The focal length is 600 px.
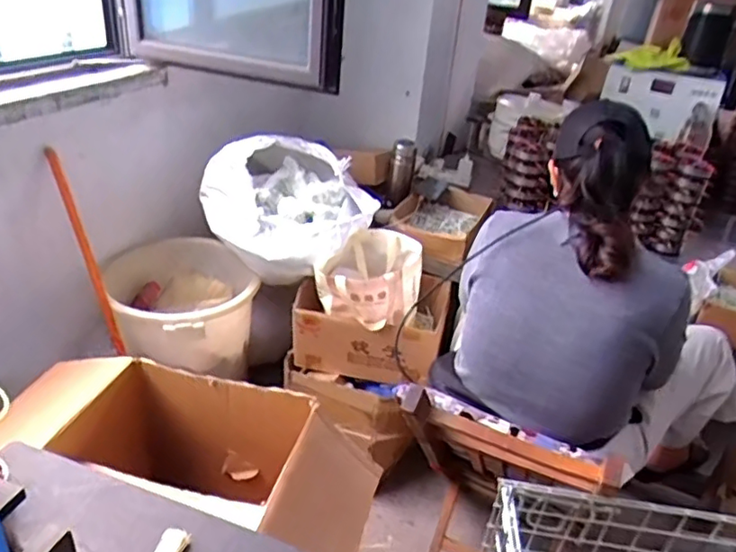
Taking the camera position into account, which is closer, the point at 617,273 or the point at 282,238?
the point at 617,273

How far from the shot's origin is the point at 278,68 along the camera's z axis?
1453mm

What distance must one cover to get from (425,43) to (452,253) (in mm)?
887

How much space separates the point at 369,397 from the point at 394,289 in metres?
0.276

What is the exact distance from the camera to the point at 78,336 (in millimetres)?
1469

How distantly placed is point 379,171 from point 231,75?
504mm

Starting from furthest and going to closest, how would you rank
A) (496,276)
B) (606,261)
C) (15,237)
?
1. (15,237)
2. (496,276)
3. (606,261)

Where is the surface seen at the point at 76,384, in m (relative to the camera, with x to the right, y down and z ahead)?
(-0.579, 0.216, 1.194)

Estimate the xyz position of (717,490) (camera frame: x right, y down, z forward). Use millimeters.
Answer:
(817, 502, 1403)

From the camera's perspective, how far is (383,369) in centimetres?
145.8

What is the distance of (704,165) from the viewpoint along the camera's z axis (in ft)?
4.916

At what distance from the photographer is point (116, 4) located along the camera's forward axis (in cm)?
151.2

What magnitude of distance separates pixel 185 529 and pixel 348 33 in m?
1.940

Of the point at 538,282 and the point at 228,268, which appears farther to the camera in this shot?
the point at 228,268

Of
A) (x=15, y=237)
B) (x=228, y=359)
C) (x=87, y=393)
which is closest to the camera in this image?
(x=87, y=393)

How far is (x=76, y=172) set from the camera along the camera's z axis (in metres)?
1.438

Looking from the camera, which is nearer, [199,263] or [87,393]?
[87,393]

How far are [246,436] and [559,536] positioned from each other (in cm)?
63.3

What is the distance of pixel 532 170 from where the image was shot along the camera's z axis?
1.568 metres

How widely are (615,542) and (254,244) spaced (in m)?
0.981

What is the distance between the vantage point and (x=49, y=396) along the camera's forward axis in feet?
3.896

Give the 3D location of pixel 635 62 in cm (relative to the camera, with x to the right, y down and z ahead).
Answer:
(74.4, -59.4, 166.8)

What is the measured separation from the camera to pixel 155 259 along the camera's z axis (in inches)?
66.22
